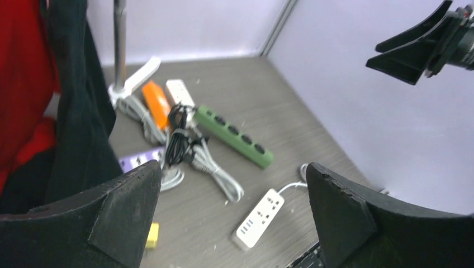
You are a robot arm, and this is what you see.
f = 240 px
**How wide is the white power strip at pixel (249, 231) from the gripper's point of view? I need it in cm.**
4.9 cm

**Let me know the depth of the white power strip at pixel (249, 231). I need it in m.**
0.531 m

